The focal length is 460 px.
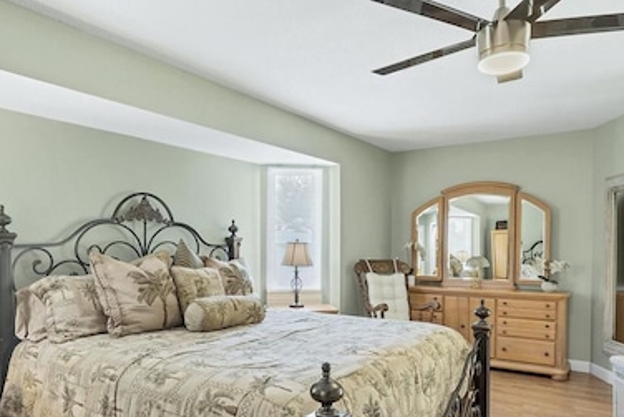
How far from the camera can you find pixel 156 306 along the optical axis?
2799 mm

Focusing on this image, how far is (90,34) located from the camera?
266 centimetres

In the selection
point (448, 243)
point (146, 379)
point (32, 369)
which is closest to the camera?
point (146, 379)

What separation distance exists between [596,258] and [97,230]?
16.0ft

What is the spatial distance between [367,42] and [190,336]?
79.9 inches

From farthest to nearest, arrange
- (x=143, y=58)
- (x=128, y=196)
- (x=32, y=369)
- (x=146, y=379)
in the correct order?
(x=128, y=196) → (x=143, y=58) → (x=32, y=369) → (x=146, y=379)

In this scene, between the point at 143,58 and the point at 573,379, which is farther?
the point at 573,379

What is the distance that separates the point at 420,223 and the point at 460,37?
11.1 ft

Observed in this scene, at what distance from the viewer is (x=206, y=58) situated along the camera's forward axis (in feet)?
9.92

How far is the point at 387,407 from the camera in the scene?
1.97m

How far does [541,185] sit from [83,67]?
15.5ft

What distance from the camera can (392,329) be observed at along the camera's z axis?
2.88 meters

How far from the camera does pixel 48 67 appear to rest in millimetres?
2459

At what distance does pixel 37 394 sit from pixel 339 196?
344cm

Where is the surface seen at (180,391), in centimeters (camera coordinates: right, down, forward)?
(-56, 78, 184)

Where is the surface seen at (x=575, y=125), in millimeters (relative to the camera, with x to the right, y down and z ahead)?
(2685, -819, 4943)

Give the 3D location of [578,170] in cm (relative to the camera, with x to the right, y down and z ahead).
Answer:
(285, -38, 513)

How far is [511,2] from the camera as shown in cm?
239

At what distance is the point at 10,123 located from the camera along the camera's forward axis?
289cm

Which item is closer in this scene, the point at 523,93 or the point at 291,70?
the point at 291,70

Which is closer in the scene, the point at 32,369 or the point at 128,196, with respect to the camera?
the point at 32,369

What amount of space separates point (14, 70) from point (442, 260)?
15.5 ft

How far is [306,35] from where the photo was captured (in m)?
2.71
